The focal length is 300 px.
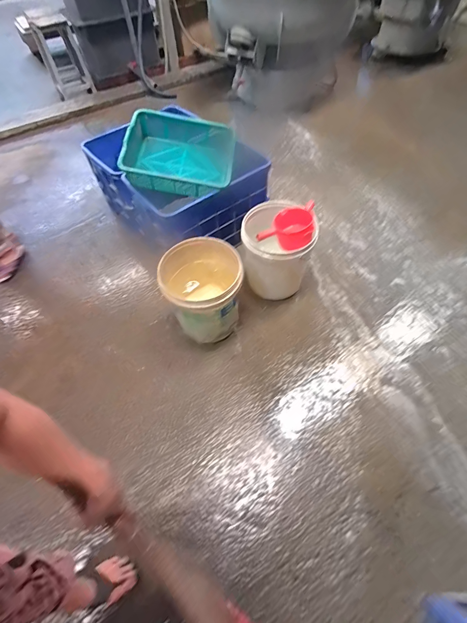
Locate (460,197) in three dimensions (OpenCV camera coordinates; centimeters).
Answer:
(153.3, -77.1, 205.4)

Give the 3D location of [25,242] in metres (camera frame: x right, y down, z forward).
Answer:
(-1.187, -0.397, 1.738)

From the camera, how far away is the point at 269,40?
210.7 cm

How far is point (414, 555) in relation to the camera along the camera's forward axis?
0.913 metres

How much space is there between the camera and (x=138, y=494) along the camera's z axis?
3.369 feet

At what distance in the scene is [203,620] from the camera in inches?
31.40

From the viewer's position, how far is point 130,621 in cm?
86.4

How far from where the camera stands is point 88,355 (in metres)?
1.314

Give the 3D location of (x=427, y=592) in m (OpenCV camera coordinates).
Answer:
(0.551, 0.800, 0.867)

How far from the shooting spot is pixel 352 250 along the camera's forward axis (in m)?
1.613

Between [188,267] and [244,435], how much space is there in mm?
695

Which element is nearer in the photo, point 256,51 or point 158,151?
point 158,151

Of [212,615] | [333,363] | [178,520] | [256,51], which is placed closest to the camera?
[212,615]

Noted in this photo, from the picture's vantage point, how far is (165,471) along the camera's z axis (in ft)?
3.483

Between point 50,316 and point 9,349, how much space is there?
0.216m

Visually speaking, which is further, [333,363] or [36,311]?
[36,311]

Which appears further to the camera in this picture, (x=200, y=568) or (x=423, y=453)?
(x=423, y=453)

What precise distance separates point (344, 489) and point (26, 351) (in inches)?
54.86

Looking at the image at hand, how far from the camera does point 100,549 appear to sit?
937 millimetres

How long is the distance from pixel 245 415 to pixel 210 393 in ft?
0.525

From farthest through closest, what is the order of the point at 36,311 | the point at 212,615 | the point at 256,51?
the point at 256,51 → the point at 36,311 → the point at 212,615

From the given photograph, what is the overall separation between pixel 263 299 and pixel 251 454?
2.197 ft

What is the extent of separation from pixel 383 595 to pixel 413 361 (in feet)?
2.523
